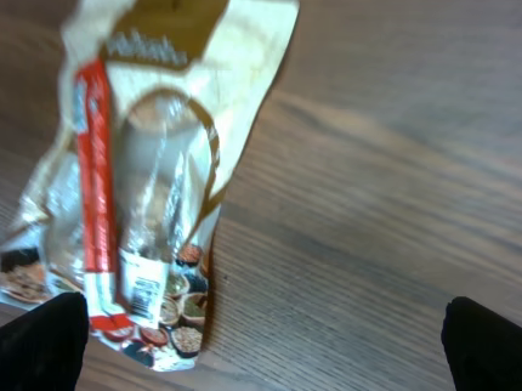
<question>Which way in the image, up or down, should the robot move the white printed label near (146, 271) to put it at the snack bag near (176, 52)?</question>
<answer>Up</answer>
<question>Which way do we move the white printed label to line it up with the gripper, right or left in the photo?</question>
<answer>Right</answer>
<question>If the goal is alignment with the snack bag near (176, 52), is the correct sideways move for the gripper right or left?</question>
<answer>Left</answer>
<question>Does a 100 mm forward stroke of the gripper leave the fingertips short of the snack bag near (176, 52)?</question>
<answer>Yes</answer>
